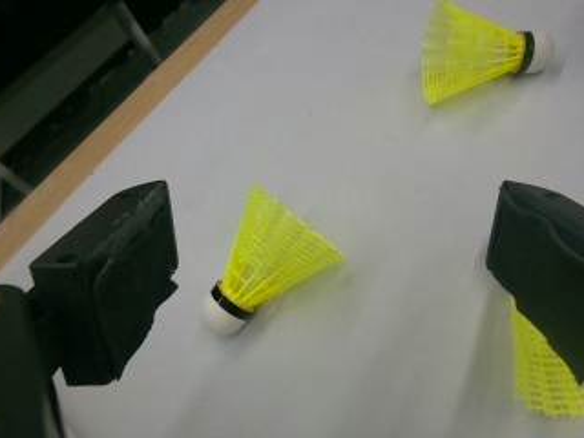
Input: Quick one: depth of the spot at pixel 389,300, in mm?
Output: ~209 mm
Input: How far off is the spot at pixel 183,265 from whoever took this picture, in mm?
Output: ~272 mm
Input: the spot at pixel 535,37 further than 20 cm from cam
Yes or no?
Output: yes
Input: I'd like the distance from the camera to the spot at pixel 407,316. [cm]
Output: ~20.1 cm
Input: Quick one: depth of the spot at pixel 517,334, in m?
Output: ~0.176 m
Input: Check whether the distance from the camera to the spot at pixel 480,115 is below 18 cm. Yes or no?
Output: no
